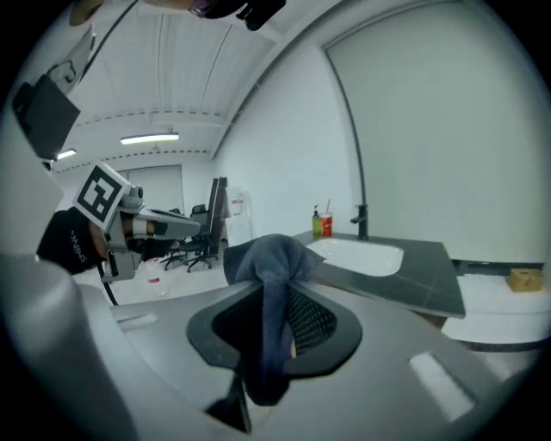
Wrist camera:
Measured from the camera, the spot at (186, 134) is 2.3m away.
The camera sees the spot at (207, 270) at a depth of 1.9m.
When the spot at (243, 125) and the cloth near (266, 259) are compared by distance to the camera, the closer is the cloth near (266, 259).
